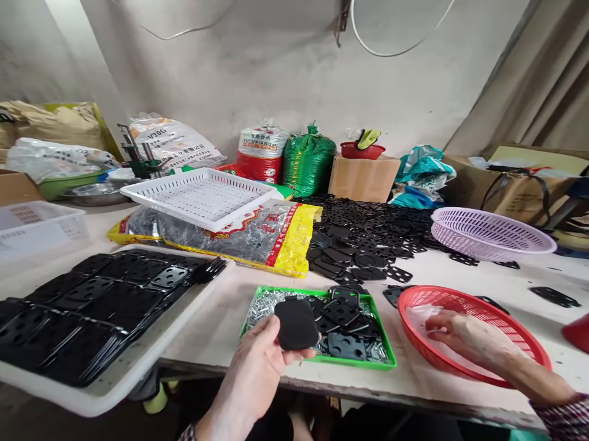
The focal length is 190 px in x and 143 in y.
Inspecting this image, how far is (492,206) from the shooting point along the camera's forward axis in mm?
820

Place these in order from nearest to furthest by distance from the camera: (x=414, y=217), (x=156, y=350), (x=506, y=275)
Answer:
(x=156, y=350) < (x=506, y=275) < (x=414, y=217)

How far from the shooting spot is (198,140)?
1215 mm

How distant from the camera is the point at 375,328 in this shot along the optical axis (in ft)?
1.17

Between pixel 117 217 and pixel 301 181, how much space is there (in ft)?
2.95

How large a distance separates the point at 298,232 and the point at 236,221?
0.19 metres

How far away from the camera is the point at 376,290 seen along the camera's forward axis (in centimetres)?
47.5

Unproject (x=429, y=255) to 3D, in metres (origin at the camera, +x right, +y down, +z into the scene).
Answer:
(0.439, 0.152, 0.645)

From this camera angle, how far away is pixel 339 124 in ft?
3.96

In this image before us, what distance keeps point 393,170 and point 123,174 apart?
1509 millimetres

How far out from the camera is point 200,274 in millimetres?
473

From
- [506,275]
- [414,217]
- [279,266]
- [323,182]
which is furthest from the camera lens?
[323,182]

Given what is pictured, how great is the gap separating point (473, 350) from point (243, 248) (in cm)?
46.8

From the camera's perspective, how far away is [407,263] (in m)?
0.60

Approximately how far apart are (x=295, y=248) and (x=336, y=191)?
66.2 cm

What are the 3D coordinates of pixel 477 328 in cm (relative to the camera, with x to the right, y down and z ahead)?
(27.1, 21.3, 29.8)

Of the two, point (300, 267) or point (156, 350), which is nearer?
point (156, 350)

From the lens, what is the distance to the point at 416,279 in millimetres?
531

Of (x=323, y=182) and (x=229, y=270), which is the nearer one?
(x=229, y=270)

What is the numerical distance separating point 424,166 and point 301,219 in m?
0.72

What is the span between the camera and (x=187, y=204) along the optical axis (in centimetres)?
59.5

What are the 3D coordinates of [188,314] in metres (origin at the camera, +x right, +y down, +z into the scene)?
(-0.190, 0.221, 0.340)

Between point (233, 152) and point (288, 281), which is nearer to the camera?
point (288, 281)
